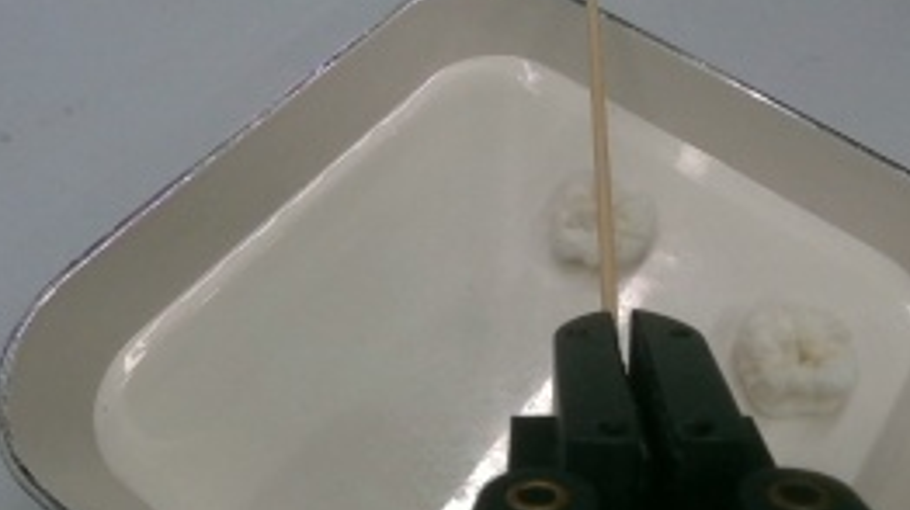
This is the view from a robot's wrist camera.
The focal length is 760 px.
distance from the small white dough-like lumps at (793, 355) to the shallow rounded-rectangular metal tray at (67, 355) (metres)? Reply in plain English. Straight-line distance, the small white dough-like lumps at (793, 355) to the shallow rounded-rectangular metal tray at (67, 355): 0.135 m.
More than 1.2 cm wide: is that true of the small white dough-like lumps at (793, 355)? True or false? True.
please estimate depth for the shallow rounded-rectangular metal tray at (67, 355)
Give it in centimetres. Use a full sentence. The distance between the lens and the shallow rounded-rectangular metal tray at (67, 355) is 13.6 cm.
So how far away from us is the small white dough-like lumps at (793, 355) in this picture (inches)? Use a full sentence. The z-distance from the camera to the small white dough-like lumps at (793, 355) is 5.7 in.
